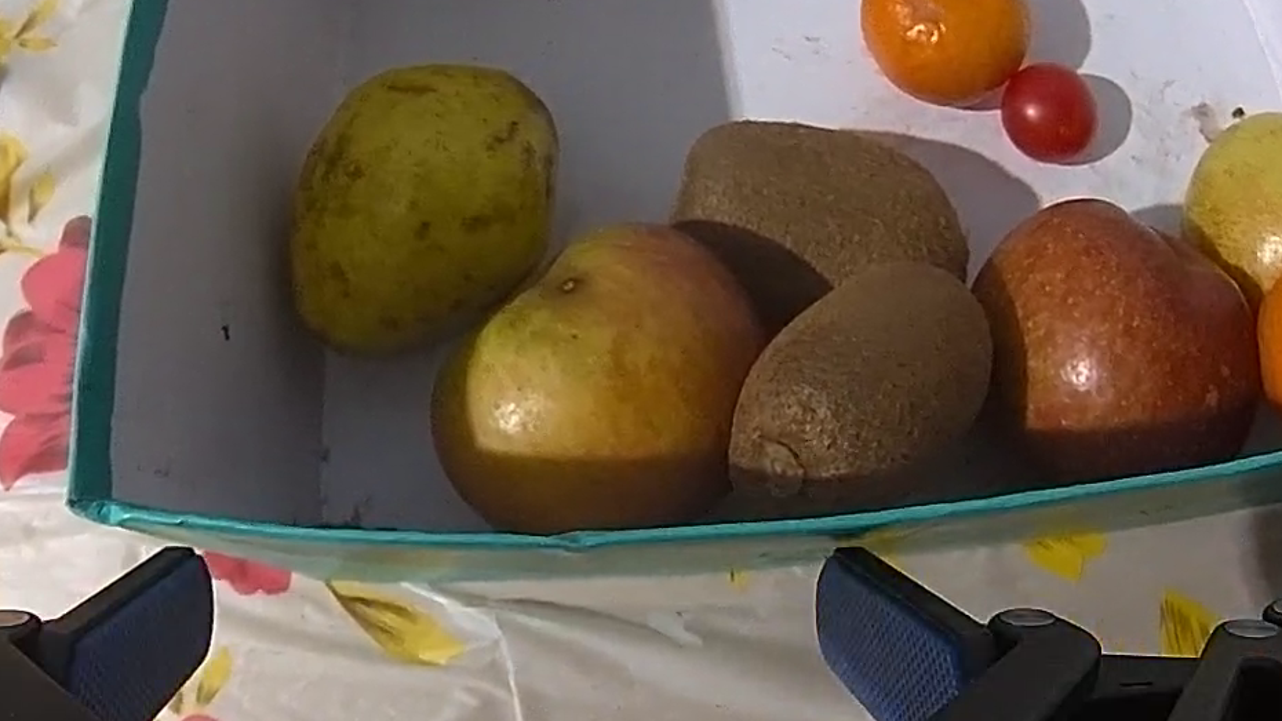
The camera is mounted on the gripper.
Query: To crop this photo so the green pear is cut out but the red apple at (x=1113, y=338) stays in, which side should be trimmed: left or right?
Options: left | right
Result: left
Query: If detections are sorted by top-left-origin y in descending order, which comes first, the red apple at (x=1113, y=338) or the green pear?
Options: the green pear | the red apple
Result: the red apple
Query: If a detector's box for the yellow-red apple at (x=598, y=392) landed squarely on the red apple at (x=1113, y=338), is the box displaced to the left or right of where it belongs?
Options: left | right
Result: right
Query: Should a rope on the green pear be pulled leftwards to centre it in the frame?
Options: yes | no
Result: no
